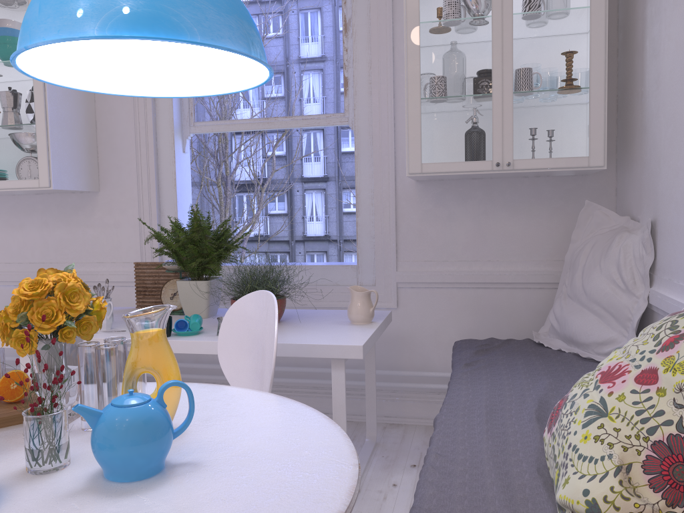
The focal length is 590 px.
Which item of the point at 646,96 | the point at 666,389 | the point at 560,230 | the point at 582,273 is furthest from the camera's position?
the point at 560,230

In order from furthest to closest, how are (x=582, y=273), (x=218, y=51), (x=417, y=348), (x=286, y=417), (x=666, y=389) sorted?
(x=417, y=348) → (x=582, y=273) → (x=218, y=51) → (x=286, y=417) → (x=666, y=389)

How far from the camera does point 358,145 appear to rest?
3.07 m

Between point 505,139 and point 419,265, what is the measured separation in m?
0.80

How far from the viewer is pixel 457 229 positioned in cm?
296

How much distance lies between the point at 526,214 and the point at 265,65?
191cm

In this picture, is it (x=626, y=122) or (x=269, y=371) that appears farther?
(x=626, y=122)

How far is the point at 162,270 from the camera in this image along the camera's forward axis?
298 cm

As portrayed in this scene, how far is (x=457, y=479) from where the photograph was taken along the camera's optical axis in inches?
52.2

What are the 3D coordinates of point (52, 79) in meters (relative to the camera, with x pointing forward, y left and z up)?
(1.44, 0.70, 0.43)

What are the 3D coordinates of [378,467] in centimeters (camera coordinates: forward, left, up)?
(251, -15, -90)

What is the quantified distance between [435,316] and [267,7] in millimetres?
1896

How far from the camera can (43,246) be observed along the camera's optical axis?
3.49m

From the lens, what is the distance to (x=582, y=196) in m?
2.82

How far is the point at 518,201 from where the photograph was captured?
2.88 m

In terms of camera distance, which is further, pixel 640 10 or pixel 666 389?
pixel 640 10

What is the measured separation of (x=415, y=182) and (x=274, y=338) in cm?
152

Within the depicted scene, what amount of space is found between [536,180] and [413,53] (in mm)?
866

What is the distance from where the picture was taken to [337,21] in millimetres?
3161

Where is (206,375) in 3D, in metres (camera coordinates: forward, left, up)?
(3.25, 0.74, -0.66)

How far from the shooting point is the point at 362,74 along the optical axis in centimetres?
304

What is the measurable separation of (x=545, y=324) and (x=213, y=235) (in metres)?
1.61
